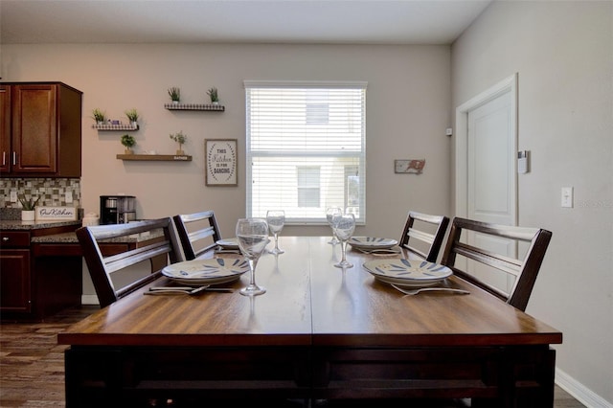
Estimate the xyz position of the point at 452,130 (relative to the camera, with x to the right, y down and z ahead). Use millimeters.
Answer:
(1523, -764, 3338)

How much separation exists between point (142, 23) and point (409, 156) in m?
2.91

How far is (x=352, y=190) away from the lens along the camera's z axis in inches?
136

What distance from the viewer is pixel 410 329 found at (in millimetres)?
678

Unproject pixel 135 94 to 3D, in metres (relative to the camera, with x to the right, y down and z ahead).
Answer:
(-1.79, -1.15, 3.36)

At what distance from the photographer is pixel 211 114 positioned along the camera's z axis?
3.36m

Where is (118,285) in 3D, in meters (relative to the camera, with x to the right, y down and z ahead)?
(-2.00, 0.87, 3.40)

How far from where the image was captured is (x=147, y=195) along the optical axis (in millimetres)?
3377

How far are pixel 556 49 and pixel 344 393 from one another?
2.36 meters

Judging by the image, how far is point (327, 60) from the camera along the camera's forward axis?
11.0 ft

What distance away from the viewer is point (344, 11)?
2797 mm

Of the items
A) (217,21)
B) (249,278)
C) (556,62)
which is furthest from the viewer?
(217,21)

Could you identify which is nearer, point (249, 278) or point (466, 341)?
point (466, 341)

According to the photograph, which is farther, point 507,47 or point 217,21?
point 217,21

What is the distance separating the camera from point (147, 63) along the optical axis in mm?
3352

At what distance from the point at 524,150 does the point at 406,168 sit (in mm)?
1243

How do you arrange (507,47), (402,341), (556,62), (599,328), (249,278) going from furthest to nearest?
(507,47) > (556,62) > (599,328) > (249,278) > (402,341)

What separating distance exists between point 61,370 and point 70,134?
7.38 feet

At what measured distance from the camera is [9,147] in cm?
305

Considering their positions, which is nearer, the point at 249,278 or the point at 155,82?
the point at 249,278

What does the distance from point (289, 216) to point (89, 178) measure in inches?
84.4

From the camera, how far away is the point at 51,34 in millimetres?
3168

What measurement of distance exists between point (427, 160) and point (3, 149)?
13.7 feet
